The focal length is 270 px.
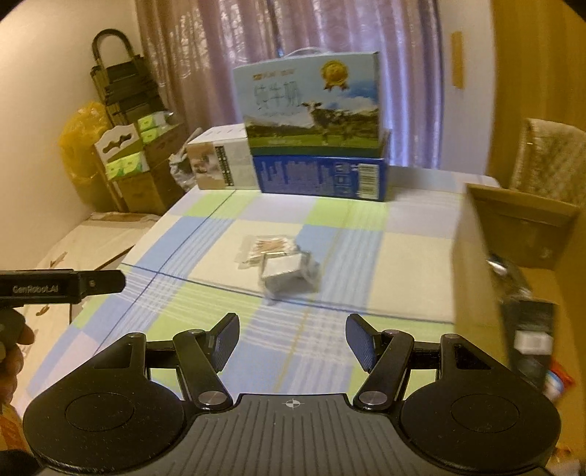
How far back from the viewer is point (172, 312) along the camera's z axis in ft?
1.27

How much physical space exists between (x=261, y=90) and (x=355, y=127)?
192 mm

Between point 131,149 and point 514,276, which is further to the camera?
point 131,149

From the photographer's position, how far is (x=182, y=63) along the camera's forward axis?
1.40 m

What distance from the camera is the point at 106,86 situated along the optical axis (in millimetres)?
1236

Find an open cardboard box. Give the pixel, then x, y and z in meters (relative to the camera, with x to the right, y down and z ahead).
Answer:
[480,264], at (0.178, 0.010, 0.215)

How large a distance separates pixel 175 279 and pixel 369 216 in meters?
0.36

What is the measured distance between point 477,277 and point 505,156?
20.73 inches

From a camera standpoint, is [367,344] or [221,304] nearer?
[367,344]

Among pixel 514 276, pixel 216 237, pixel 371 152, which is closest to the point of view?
pixel 514 276

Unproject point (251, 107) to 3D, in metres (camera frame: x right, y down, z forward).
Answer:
(-0.080, -0.292, 0.490)

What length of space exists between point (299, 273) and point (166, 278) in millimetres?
246

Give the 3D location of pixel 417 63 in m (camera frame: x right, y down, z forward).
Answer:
(0.609, -0.915, 0.989)

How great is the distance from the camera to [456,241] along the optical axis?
1.116 feet

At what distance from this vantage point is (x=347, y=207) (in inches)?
20.79

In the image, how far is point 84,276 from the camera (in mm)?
150

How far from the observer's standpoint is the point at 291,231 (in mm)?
494

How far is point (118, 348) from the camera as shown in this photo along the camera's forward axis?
7.1 cm
